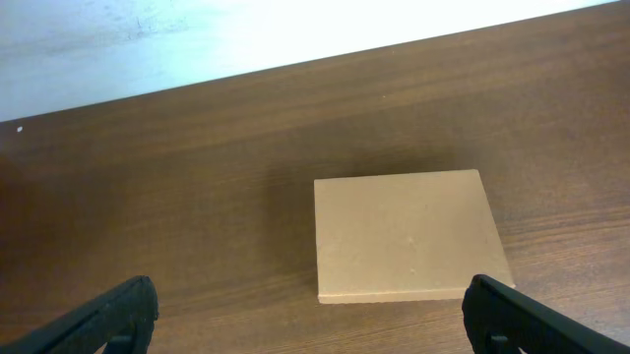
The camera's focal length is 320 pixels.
[request] For this image, determine the depth of the spot at pixel [570, 277]. Use a full sentence.
[reply] Looking through the camera, the spot at pixel [570, 277] is about 41 centimetres away.
[request] Along the viewing direction, how far away is the spot at pixel [175, 154]? Use a full sentence.
[reply] From the lens, the spot at pixel [175, 154] is about 55 centimetres away.
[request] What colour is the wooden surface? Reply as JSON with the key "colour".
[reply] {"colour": "brown"}
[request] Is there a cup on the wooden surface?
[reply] No, there isn't.
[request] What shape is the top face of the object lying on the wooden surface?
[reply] Roughly rectangular
[request] What's the distance from my viewpoint to the spot at [404, 236]? Use a full sentence.
[reply] Looking through the camera, the spot at [404, 236] is about 35 centimetres away.
